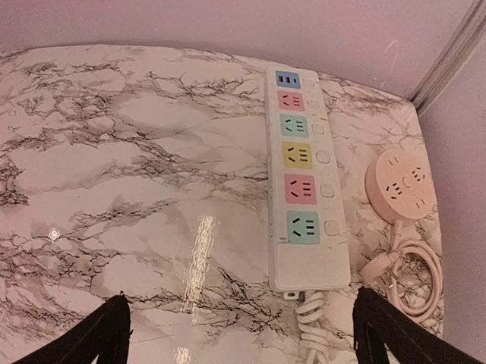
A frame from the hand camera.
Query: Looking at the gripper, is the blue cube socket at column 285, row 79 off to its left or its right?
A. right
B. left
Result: A.
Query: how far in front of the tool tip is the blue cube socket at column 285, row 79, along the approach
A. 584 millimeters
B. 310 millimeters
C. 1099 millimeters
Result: B.
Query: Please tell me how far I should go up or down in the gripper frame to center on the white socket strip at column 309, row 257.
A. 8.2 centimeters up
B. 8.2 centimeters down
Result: B.
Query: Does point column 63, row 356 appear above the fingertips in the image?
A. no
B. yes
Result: A.
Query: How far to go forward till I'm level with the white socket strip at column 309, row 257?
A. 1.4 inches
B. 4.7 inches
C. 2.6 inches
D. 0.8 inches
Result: B.
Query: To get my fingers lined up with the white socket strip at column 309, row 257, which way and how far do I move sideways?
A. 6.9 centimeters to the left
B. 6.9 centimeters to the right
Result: B.
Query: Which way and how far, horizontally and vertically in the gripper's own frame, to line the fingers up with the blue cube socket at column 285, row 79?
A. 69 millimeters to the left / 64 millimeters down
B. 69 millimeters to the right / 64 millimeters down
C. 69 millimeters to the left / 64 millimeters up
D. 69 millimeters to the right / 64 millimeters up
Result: D.
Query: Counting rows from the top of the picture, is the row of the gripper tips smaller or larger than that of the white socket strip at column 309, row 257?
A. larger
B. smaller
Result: A.
